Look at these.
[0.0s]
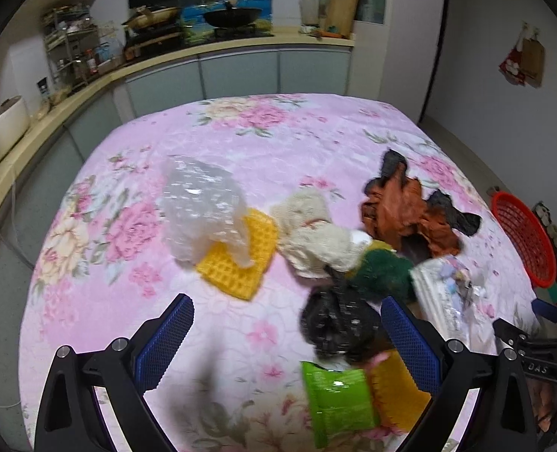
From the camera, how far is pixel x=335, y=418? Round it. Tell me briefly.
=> Looking through the camera, pixel x=335, y=418 is about 0.10 m away.
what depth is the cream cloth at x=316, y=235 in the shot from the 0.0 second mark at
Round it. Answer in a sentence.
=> Measured from the camera, the cream cloth at x=316, y=235 in the shot from the 0.0 second mark is 0.17 m away.
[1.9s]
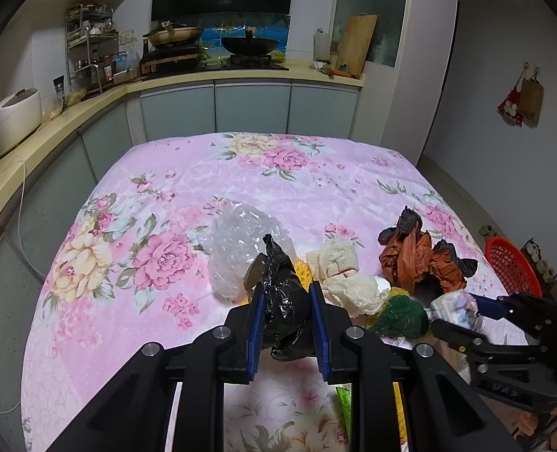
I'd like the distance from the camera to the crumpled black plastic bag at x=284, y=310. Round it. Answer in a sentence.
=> The distance between the lens and the crumpled black plastic bag at x=284, y=310 is 0.10 m.
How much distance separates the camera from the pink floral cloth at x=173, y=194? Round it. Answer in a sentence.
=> Measured from the camera, the pink floral cloth at x=173, y=194 is 0.31 m away.
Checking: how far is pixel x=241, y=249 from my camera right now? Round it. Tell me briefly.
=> The distance between the lens and pixel x=241, y=249 is 0.17 m.
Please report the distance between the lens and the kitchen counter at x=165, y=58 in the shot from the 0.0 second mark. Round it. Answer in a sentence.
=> The depth of the kitchen counter at x=165, y=58 in the shot from the 0.0 second mark is 0.74 m.
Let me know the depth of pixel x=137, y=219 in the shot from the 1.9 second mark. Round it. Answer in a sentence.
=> The distance between the camera and pixel x=137, y=219 in the shot from the 1.9 second mark comes out to 0.27 m.
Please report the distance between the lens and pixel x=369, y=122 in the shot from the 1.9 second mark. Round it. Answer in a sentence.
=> Pixel x=369, y=122 in the shot from the 1.9 second mark has a depth from the camera of 1.03 m.
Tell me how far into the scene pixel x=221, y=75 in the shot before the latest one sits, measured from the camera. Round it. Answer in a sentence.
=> The distance between the camera and pixel x=221, y=75 in the shot before the latest one comes out to 0.89 m.
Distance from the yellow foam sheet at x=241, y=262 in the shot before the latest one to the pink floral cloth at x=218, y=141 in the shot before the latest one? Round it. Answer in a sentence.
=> The real-world distance between the pink floral cloth at x=218, y=141 in the shot before the latest one and the yellow foam sheet at x=241, y=262 in the shot before the latest one is approximately 0.22 m.
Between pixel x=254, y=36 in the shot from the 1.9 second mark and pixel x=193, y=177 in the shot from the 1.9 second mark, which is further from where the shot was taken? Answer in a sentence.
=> For pixel x=193, y=177 in the shot from the 1.9 second mark versus pixel x=254, y=36 in the shot from the 1.9 second mark, the deeper object is pixel x=254, y=36 in the shot from the 1.9 second mark.
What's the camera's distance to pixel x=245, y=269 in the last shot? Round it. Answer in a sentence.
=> The estimated depth of pixel x=245, y=269 in the last shot from the camera is 0.17 m.
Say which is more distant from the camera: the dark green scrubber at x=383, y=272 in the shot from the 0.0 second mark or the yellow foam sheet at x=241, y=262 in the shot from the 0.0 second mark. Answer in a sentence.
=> Between the dark green scrubber at x=383, y=272 in the shot from the 0.0 second mark and the yellow foam sheet at x=241, y=262 in the shot from the 0.0 second mark, the greater distance from the camera belongs to the yellow foam sheet.
